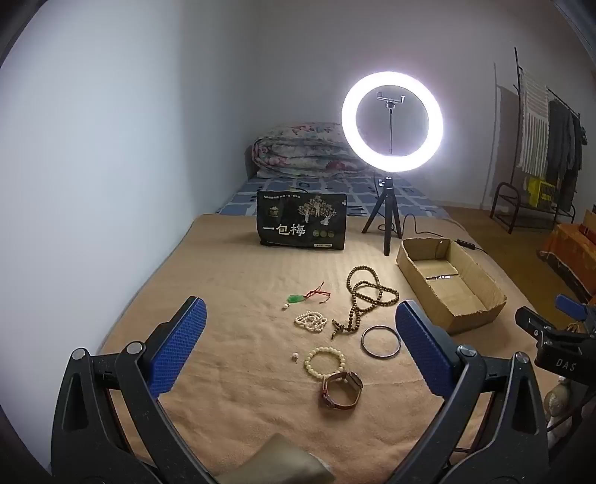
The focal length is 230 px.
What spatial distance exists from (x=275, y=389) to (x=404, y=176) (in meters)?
1.88

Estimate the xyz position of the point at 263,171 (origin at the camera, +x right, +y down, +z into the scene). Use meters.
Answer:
(-0.210, -0.375, 1.306)

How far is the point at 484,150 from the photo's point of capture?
152.4 cm

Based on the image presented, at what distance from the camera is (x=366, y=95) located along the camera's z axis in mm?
469

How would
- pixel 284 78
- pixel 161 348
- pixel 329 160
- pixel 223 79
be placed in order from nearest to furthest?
pixel 161 348, pixel 223 79, pixel 329 160, pixel 284 78

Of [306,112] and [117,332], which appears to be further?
[306,112]

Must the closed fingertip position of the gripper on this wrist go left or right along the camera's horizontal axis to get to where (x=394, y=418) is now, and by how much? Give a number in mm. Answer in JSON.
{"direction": "right", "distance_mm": 129}

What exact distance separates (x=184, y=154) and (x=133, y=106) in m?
0.28

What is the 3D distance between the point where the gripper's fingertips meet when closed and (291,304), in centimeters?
31.5

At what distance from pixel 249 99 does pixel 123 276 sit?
124.8 centimetres

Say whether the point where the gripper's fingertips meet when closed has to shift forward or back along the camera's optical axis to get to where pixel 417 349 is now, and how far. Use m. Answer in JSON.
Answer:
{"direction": "back", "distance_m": 0.048}

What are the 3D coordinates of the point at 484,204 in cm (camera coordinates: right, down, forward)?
(189.4, -31.3, 176.5)

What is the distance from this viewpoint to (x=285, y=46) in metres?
1.27

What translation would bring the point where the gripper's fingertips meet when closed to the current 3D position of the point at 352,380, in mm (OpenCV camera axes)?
(75, 169, 138)

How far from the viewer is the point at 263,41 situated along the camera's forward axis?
1.25 meters

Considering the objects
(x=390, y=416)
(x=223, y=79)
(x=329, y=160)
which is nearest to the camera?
(x=390, y=416)

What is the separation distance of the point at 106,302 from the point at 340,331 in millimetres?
466

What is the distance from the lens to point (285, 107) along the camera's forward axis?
5.015 ft

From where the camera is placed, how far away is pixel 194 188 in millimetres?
724

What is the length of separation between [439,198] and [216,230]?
1.94 metres

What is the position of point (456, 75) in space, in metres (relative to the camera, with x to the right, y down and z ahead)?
(1.337, -1.360, 1.232)

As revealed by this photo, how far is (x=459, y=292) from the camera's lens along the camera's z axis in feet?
1.36

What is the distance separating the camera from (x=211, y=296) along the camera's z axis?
0.44 m

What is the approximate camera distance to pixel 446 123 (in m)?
1.47

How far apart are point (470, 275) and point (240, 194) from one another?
99.5 centimetres

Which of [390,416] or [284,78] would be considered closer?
[390,416]

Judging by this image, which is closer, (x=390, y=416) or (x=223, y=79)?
(x=390, y=416)
